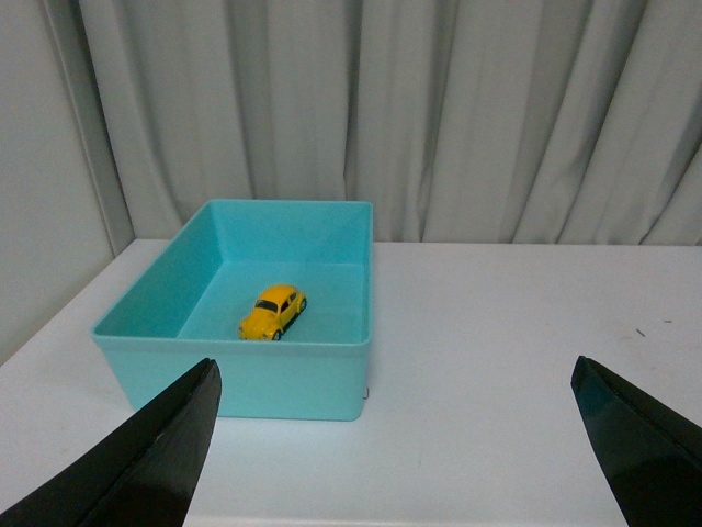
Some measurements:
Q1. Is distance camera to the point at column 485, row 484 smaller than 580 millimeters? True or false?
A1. true

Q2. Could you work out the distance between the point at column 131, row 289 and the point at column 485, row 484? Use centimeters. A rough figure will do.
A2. It's about 36 centimeters.

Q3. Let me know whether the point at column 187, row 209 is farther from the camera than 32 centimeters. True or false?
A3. true

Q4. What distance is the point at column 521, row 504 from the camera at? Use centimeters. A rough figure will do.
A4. About 34 centimeters.

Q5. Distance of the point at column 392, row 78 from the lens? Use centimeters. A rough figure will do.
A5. Looks like 55 centimeters.

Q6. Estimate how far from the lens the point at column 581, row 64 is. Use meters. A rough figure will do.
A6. The depth is 0.54 meters.

